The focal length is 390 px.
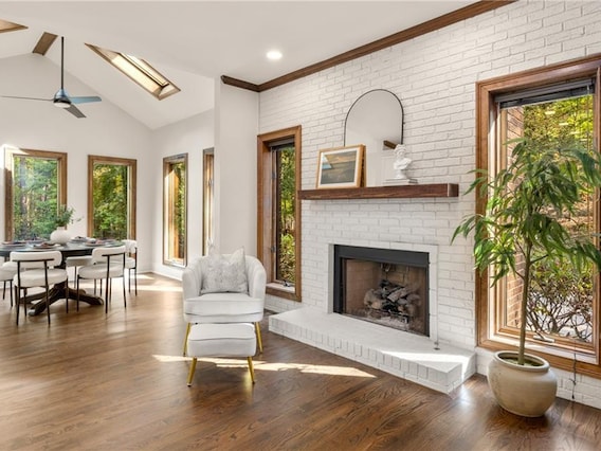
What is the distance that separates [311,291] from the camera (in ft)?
14.9

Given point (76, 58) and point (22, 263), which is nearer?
point (22, 263)

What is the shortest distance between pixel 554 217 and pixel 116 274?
4.88 meters

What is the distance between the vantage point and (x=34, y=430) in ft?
7.33

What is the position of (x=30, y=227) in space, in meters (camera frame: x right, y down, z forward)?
(-4.55, 0.03, 6.45)

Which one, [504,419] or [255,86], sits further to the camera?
[255,86]

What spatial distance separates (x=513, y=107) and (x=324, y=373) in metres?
2.60

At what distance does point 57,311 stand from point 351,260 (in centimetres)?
372

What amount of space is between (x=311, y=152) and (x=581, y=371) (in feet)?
10.3

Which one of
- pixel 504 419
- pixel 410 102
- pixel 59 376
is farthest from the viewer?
pixel 410 102

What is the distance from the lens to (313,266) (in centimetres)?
453

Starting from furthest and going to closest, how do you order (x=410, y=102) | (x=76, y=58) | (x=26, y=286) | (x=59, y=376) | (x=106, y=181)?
(x=106, y=181) → (x=76, y=58) → (x=26, y=286) → (x=410, y=102) → (x=59, y=376)

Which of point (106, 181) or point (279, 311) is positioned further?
point (106, 181)

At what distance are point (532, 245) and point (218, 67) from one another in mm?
3664

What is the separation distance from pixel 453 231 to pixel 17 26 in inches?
236

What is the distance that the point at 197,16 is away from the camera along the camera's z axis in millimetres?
3345

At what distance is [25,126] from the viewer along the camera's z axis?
628 cm

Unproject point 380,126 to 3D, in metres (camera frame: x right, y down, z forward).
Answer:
(0.77, -0.96, 3.85)

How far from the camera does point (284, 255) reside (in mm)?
5109

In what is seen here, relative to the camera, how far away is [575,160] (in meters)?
2.67

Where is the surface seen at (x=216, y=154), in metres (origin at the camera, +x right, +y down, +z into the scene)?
(-1.04, -0.88, 4.81)

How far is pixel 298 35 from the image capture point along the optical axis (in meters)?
3.73

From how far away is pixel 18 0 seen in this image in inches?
120
